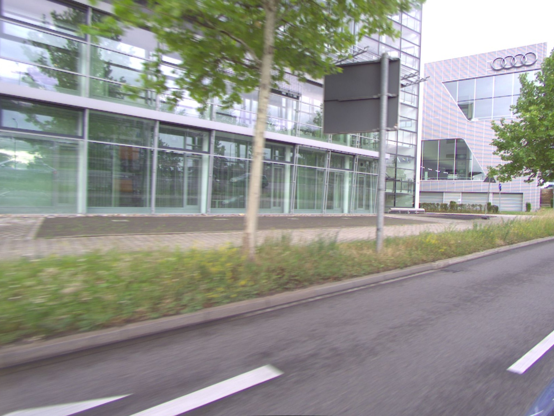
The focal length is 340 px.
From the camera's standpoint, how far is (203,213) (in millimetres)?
16484

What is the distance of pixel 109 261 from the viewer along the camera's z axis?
4.90 metres

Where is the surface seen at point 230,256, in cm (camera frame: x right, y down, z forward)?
(-83, 82, 621)

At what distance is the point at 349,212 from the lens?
22912 millimetres

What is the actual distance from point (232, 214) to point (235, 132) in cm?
394

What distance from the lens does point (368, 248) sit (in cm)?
870

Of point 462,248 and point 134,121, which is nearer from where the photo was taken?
point 462,248

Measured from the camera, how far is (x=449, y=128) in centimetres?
5414

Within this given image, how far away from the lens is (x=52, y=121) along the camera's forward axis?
42.5 feet

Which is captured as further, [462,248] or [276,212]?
[276,212]

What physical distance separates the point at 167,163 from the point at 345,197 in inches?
1301

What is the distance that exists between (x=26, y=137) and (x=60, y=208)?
274cm

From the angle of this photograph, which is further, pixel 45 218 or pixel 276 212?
pixel 276 212

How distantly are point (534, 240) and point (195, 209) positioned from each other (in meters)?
14.6

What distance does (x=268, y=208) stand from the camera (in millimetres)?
19587

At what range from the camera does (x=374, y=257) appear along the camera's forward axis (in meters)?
7.72

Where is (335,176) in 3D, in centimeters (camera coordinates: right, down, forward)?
(396, -203, 2300)

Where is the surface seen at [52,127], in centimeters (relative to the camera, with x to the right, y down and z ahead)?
(-834, -288, 1312)

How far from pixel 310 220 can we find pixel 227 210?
4761mm

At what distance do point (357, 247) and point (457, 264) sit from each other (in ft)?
8.84

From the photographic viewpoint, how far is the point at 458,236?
10460mm

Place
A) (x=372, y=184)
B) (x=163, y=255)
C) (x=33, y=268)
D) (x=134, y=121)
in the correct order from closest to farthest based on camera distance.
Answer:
(x=33, y=268)
(x=163, y=255)
(x=134, y=121)
(x=372, y=184)

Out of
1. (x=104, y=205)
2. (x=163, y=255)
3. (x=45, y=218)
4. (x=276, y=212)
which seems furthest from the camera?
(x=276, y=212)
